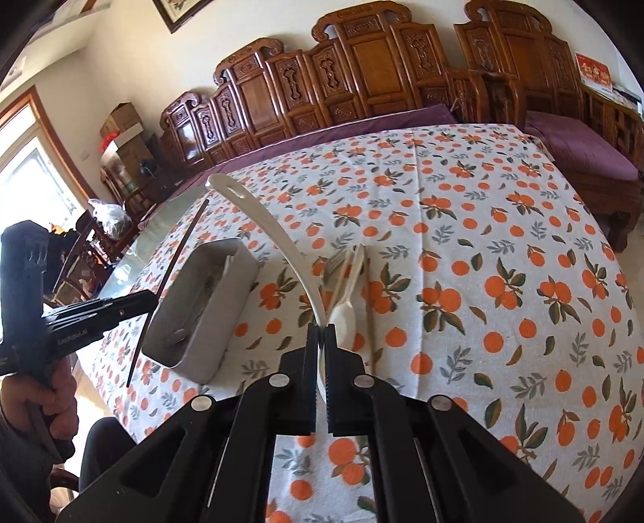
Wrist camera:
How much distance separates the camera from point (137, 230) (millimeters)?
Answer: Somewhere near 1546 millimeters.
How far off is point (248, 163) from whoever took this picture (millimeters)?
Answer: The camera is 1214 millimeters from point (248, 163).
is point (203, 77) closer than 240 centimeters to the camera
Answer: yes
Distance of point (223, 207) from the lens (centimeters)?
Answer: It's 60.3 centimeters away.
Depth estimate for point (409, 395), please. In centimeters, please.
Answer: Its depth is about 18.5 centimeters.
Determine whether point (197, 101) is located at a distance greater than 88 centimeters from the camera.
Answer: yes
